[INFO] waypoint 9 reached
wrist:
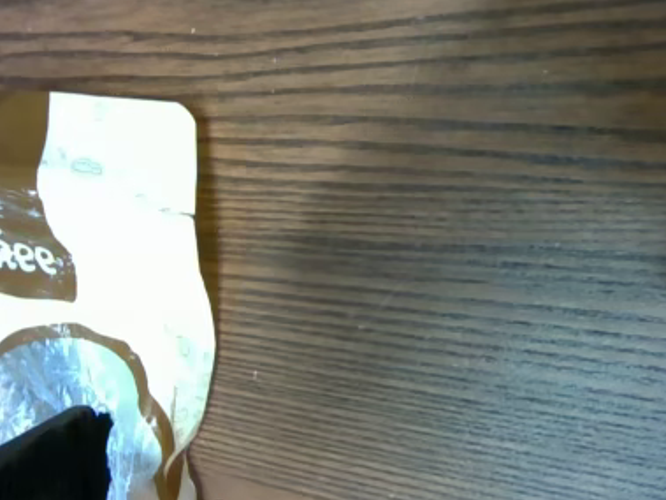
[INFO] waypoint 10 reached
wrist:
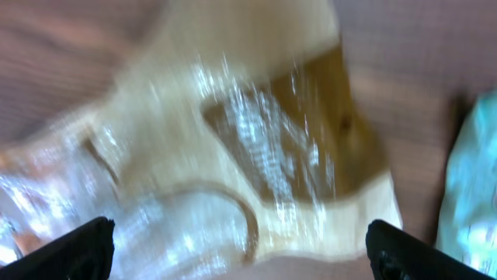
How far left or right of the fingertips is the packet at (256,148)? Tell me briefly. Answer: Roughly 5 mm to the right.
